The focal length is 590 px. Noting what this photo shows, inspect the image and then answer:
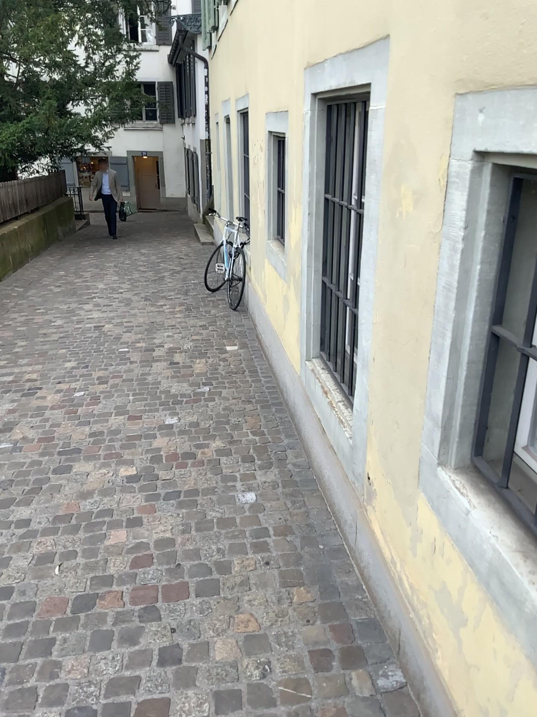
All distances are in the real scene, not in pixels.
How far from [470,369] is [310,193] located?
183 cm

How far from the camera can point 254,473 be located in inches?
120

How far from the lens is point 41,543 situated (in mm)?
2539

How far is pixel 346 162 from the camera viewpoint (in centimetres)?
239

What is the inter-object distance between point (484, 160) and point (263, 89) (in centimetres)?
373

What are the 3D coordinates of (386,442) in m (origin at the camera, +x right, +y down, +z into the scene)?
(0.38, 0.30, 1.90)

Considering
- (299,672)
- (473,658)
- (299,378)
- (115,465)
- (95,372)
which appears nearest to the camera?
(473,658)

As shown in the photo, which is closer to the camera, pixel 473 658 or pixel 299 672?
pixel 473 658

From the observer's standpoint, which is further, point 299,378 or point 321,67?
point 299,378

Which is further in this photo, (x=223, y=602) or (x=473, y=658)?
(x=223, y=602)

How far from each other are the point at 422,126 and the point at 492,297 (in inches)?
19.5

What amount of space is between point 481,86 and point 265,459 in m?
2.33

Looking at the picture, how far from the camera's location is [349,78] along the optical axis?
2102 mm

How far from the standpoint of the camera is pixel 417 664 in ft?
5.70

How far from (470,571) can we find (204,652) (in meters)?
0.99

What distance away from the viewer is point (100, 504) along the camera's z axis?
2828mm

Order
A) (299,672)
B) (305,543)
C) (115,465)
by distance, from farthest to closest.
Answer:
(115,465) → (305,543) → (299,672)

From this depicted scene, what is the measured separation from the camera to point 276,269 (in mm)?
4309

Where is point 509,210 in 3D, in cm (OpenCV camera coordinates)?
(52, -30, 126)

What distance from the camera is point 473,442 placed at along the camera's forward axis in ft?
5.07

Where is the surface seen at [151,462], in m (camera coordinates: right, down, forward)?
(-0.63, 0.61, 3.22)

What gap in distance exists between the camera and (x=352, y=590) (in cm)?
219

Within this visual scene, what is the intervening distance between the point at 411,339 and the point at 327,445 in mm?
1224
